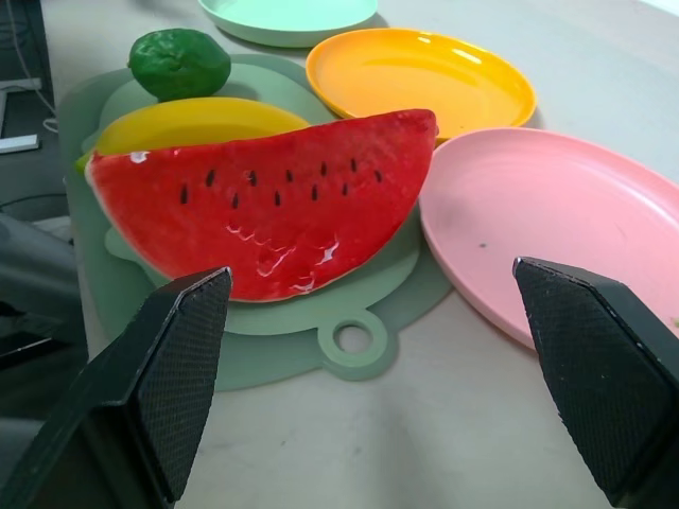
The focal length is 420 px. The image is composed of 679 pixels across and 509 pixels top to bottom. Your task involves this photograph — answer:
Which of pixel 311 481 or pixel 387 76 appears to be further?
pixel 387 76

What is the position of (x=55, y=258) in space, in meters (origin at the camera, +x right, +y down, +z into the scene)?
(-0.328, 0.006, 0.491)

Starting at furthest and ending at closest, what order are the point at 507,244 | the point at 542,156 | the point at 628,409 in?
the point at 542,156 → the point at 507,244 → the point at 628,409

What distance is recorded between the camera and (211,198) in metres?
0.177

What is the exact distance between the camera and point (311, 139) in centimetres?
18.7

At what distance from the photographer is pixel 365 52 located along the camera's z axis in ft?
1.319

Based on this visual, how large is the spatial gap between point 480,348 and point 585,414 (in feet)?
0.438

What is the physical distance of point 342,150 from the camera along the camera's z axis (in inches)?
7.66

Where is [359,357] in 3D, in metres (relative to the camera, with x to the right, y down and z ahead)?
(0.011, 0.048, 0.192)

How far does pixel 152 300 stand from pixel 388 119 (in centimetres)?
15.5

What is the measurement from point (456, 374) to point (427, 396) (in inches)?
0.75

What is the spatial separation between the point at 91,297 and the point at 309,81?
0.749ft

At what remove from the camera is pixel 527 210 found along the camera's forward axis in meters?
0.269

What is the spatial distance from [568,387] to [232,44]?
430mm

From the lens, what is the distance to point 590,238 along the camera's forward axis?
25.5cm

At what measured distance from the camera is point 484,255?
0.237 meters

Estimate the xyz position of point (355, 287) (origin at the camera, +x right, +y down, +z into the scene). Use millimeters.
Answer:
(11, 18, 221)

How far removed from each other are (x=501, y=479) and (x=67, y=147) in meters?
0.320

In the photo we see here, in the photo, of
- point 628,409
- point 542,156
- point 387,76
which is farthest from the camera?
point 387,76

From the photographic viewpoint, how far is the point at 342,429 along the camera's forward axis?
0.174 metres

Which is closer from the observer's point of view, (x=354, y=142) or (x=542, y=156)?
(x=354, y=142)

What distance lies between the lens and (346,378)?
0.617 ft

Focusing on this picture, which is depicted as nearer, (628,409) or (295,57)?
(628,409)
